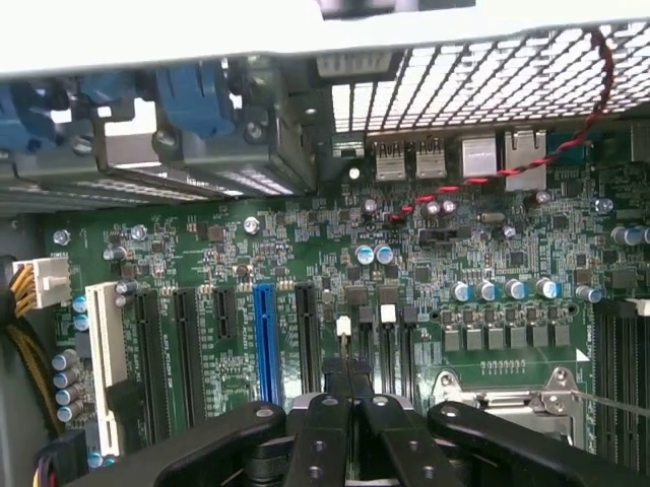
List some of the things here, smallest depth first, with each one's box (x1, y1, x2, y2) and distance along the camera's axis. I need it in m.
blue plastic bracket: [155, 62, 235, 139], 0.078 m
blue plastic bracket: [0, 82, 56, 154], 0.082 m
blue plastic bracket: [79, 71, 136, 106], 0.084 m
black cable bundle: [0, 266, 63, 439], 0.178 m
white power connector: [12, 257, 71, 309], 0.194 m
green motherboard: [43, 134, 650, 435], 0.201 m

